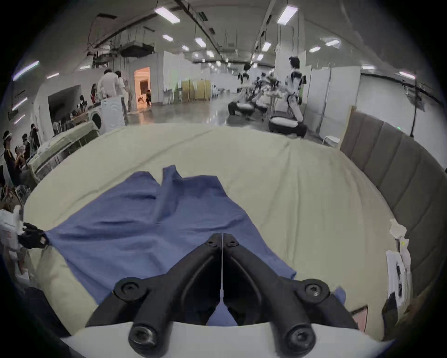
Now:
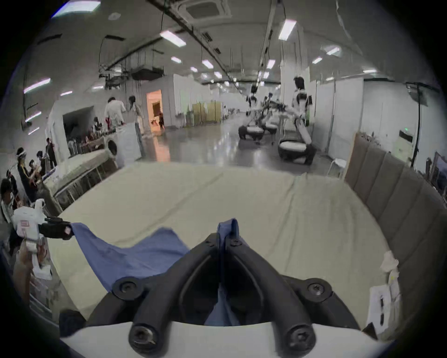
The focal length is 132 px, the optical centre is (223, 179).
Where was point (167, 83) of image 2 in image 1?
[157, 60]
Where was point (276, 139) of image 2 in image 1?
[267, 116]
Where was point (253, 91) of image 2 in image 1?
[245, 69]
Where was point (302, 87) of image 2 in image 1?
[297, 67]
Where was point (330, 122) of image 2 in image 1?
[323, 106]
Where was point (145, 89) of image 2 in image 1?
[133, 66]
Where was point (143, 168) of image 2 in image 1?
[126, 131]
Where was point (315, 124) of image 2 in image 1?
[307, 105]
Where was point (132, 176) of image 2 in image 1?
[113, 139]
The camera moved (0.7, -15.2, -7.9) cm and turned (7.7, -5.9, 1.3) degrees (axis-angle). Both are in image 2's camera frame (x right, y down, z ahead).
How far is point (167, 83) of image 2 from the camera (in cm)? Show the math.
In image 1: (157, 60)
Lens distortion: too large to triangulate
Estimated depth ≈ 536.5 cm
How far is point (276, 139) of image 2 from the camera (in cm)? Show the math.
In image 1: (267, 116)
Lens distortion: too large to triangulate
Estimated depth ≈ 361.9 cm
